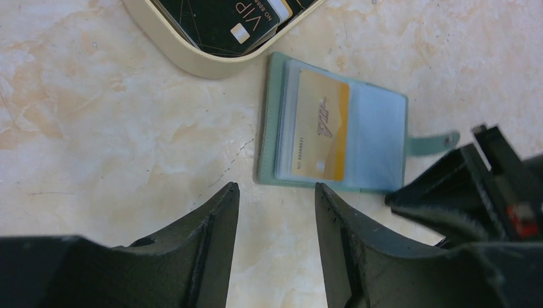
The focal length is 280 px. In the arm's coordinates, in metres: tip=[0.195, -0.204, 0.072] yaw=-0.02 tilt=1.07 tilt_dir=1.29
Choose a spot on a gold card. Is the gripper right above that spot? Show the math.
Gold card: at (319, 149)
Where the gripper would land: (239, 191)
Offset right in the image ≈ 0.062 m
Offset up in the image ≈ 0.033 m
Image right, in the arm's axes = (cos(yaw), sin(yaw)) = (cos(-0.02), sin(-0.02)) = (1.000, -0.020)
Image up, in the arm's axes = (-sin(yaw), cos(yaw)) = (0.020, 1.000)
Move = offset right × image right + offset up × image up = 0.062 × (1.000, -0.020) + 0.033 × (0.020, 1.000) = (0.063, 0.032) m
Target = tip + move = (0.195, -0.204) + (0.063, 0.032) = (0.258, -0.172) m
Length of the move = √(0.063² + 0.032²) = 0.071 m
Lined up (within 0.02 m)? 0.071 ≥ 0.02, so no
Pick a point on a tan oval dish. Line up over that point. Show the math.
Tan oval dish: at (210, 67)
Where the gripper would land: (239, 191)
Offset right in the image ≈ -0.032 m
Offset up in the image ≈ 0.074 m
Image right, in the arm's axes = (cos(yaw), sin(yaw)) = (cos(-0.02), sin(-0.02)) = (1.000, -0.020)
Image up, in the arm's axes = (-sin(yaw), cos(yaw)) = (0.020, 1.000)
Move = offset right × image right + offset up × image up = -0.032 × (1.000, -0.020) + 0.074 × (0.020, 1.000) = (-0.031, 0.075) m
Target = tip + move = (0.195, -0.204) + (-0.031, 0.075) = (0.164, -0.129) m
Length of the move = √((-0.031)² + 0.075²) = 0.081 m
Lined up to begin with (within 0.02 m)? 0.081 ≥ 0.02, so no
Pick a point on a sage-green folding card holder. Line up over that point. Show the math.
Sage-green folding card holder: at (389, 144)
Where the gripper would land: (239, 191)
Offset right in the image ≈ 0.144 m
Offset up in the image ≈ 0.044 m
Image right, in the arm's axes = (cos(yaw), sin(yaw)) = (cos(-0.02), sin(-0.02)) = (1.000, -0.020)
Image up, in the arm's axes = (-sin(yaw), cos(yaw)) = (0.020, 1.000)
Move = offset right × image right + offset up × image up = 0.144 × (1.000, -0.020) + 0.044 × (0.020, 1.000) = (0.145, 0.041) m
Target = tip + move = (0.195, -0.204) + (0.145, 0.041) = (0.340, -0.163) m
Length of the move = √(0.145² + 0.041²) = 0.151 m
Lined up to begin with (within 0.02 m)? 0.151 ≥ 0.02, so no
